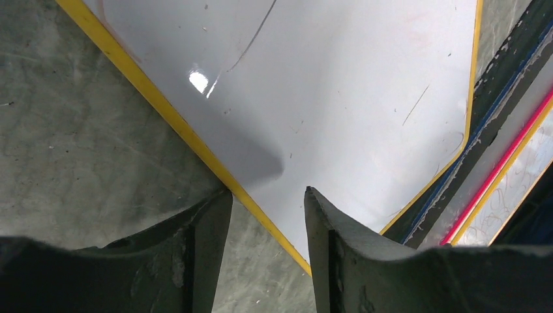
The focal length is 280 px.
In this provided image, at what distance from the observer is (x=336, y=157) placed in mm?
187

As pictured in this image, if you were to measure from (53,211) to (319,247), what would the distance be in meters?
0.102

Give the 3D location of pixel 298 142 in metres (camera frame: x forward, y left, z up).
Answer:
(0.162, -0.013, 0.009)

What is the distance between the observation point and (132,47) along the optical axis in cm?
9.7

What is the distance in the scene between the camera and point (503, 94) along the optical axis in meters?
0.292

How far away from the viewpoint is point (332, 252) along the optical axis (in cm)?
7.5

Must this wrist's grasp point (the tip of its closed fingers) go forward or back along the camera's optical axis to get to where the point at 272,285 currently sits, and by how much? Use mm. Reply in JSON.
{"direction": "forward", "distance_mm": 72}

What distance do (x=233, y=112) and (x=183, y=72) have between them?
0.096 feet

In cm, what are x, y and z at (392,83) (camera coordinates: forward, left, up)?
(18.4, -7.7, 4.9)

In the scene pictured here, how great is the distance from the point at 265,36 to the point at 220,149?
0.180 ft

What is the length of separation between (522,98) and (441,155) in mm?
150

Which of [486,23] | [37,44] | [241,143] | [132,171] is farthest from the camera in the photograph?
[486,23]

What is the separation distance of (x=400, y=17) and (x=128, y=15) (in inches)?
5.58

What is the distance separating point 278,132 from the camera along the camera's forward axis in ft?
0.494

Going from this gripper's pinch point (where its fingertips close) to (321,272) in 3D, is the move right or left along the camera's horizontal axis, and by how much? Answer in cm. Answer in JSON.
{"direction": "right", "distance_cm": 2.1}

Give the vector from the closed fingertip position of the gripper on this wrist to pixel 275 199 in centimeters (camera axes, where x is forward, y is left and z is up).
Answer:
(2.3, -0.6, -0.8)

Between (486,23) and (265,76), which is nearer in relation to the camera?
(265,76)

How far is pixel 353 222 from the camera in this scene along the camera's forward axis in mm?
95

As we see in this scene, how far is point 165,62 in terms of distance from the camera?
0.105 m

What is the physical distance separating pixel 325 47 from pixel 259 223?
11.0 centimetres

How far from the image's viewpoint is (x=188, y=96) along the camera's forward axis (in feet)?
0.380

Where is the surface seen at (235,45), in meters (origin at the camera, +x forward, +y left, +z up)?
(0.116, 0.017, 0.047)

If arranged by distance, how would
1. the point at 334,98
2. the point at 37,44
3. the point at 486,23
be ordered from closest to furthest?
the point at 37,44 → the point at 334,98 → the point at 486,23

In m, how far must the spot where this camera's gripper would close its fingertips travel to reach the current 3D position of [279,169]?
0.020

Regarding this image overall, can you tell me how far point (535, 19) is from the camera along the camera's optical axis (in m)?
0.257

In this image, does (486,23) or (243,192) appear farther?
(486,23)

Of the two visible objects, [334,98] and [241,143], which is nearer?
[241,143]
